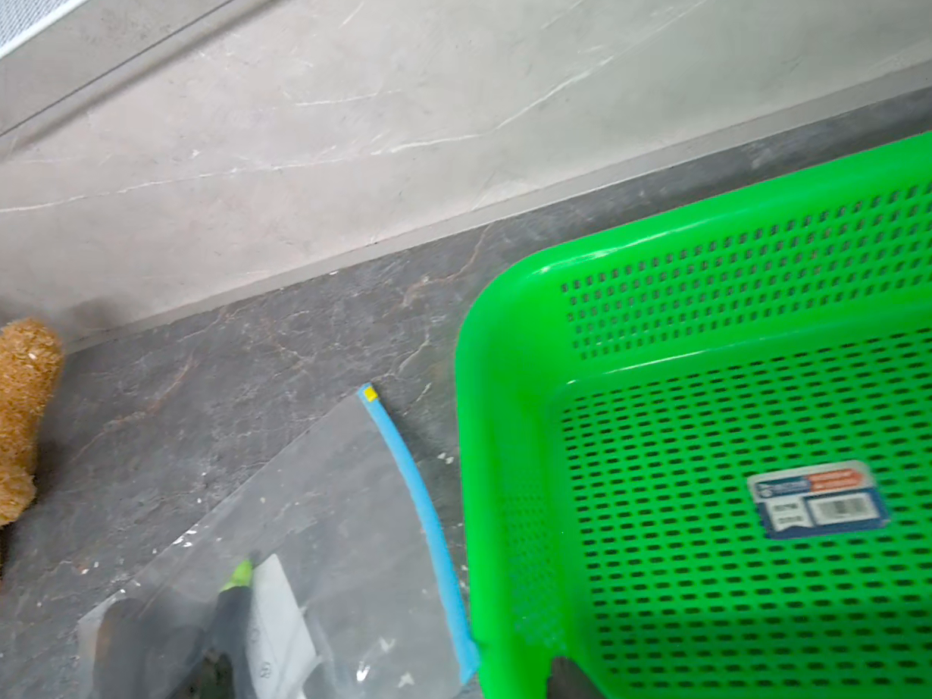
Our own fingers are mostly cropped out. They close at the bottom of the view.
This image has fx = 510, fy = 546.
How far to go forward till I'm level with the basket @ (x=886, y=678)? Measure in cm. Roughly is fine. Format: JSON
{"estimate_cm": 9}
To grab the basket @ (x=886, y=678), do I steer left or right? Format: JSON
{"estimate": "right"}
